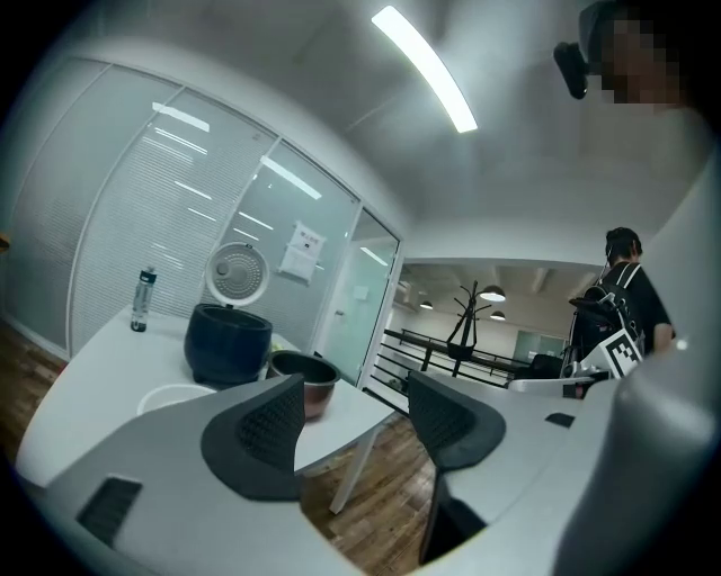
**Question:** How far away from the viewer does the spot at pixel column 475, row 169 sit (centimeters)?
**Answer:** 179.9 cm

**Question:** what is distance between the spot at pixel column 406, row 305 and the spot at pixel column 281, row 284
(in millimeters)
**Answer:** 4340 mm

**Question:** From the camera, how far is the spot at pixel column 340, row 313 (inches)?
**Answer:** 108.5 in

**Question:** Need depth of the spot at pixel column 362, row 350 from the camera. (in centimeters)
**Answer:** 236.9 cm

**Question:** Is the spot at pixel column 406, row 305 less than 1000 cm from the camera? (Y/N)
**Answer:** Y

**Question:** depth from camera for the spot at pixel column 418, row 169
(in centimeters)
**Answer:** 220.1 cm

